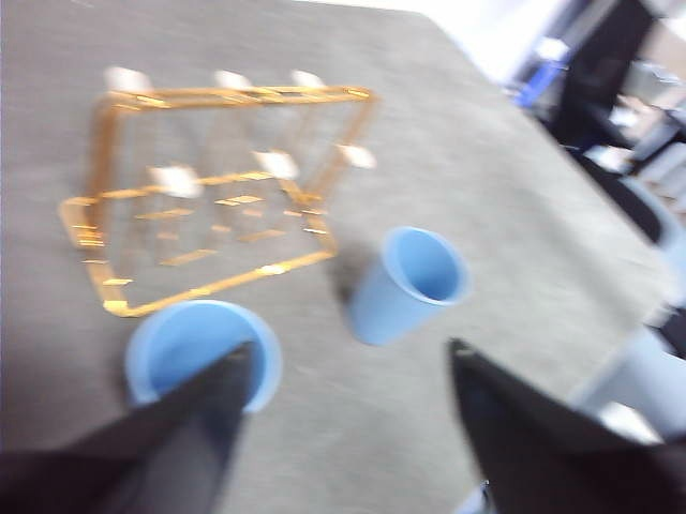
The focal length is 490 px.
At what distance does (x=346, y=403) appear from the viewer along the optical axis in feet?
1.435

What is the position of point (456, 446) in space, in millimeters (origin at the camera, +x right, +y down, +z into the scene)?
(98, 177, 458)

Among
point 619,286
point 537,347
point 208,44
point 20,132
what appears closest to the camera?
point 20,132

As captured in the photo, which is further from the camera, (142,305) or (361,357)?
(361,357)

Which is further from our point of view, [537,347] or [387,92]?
[387,92]

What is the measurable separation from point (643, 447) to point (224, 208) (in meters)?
0.492

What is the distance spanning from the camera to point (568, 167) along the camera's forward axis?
0.925 metres

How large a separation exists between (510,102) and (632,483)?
104.3 centimetres

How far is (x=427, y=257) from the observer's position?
45.6 centimetres

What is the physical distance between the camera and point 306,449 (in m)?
0.397

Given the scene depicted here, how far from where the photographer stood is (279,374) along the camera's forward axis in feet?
1.398

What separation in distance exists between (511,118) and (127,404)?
85.3 centimetres

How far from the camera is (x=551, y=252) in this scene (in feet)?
2.387

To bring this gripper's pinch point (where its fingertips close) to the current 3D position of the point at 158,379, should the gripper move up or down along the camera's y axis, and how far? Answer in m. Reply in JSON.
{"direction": "down", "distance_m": 0.060}

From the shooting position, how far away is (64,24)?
1.912 feet

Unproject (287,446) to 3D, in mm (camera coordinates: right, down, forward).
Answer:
(-51, 152, 393)

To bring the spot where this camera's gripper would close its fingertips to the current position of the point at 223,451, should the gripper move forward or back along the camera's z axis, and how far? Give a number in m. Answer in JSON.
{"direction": "back", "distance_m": 0.024}

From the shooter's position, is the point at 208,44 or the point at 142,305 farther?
the point at 208,44

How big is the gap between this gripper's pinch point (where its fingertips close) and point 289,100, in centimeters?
28.4

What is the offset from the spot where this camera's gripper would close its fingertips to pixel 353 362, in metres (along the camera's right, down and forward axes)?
(0.002, 0.074, 0.333)

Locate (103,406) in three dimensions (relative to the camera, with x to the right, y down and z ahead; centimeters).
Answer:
(-18.0, 10.8, 35.5)

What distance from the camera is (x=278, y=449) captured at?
1.272 ft

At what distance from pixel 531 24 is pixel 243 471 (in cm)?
135.4

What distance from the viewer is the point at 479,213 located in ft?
2.334

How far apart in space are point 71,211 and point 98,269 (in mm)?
66

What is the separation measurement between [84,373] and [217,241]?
0.171m

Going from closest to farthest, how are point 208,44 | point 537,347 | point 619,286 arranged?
point 537,347, point 208,44, point 619,286
